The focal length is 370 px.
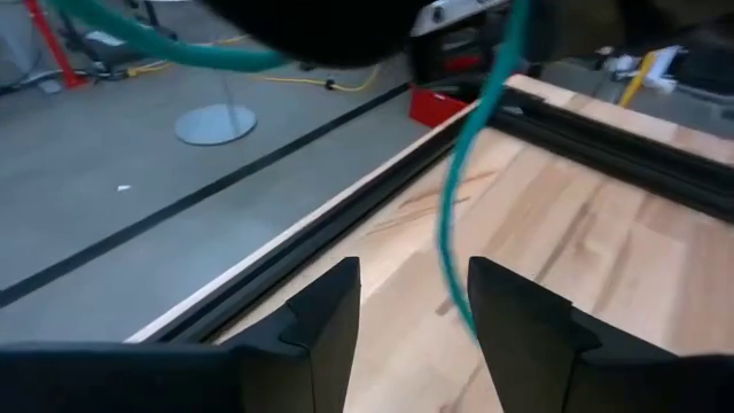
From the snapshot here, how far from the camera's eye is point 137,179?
5.314ft

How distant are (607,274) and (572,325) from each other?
0.285 m

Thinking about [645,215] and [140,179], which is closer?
[645,215]

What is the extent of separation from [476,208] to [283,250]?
7.20 inches

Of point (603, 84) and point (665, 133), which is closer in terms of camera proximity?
point (665, 133)

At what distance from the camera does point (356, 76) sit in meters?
2.476

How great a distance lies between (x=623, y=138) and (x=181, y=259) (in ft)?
4.331

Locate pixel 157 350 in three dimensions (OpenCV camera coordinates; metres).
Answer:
(-0.020, 0.013, 0.035)

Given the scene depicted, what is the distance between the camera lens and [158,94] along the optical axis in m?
2.212

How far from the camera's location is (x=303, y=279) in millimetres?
284

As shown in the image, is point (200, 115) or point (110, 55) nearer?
point (200, 115)

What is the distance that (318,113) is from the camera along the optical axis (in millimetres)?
2099

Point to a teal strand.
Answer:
[446,218]

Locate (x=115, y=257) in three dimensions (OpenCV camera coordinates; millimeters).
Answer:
(-899, 167, 1295)

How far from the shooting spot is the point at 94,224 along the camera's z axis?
1.410 meters

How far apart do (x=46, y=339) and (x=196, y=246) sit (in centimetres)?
48.1

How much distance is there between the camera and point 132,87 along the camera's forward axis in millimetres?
2264

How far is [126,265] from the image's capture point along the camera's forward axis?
1272mm
